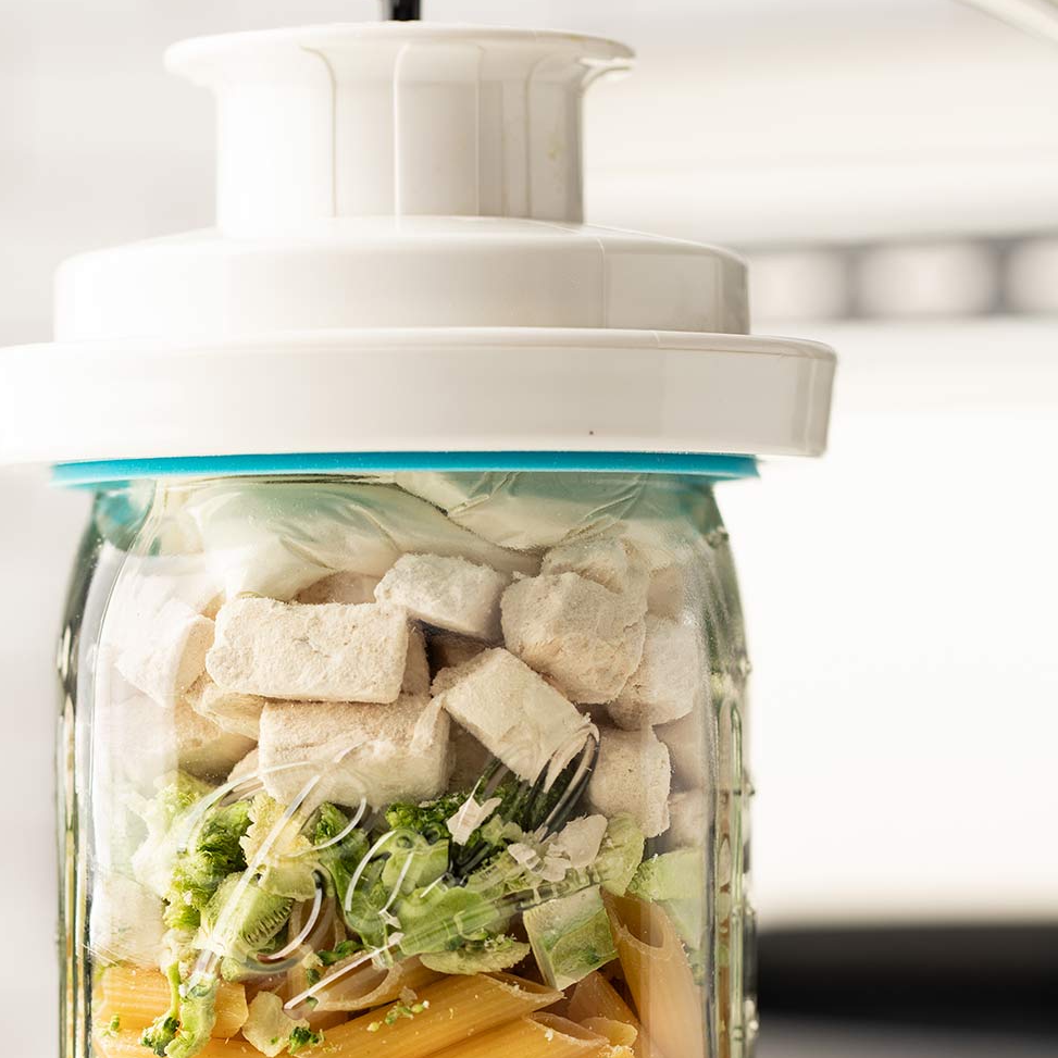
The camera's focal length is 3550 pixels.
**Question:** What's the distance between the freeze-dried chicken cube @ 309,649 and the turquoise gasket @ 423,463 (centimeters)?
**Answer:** 3.1 centimeters

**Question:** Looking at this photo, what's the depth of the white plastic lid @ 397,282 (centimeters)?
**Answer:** 49.4 centimeters

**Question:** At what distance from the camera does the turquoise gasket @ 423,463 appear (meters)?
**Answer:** 0.495 meters

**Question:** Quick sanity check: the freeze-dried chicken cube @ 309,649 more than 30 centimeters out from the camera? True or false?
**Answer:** true

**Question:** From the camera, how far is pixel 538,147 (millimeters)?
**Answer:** 520 millimeters

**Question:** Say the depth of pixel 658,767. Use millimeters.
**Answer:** 503 millimeters

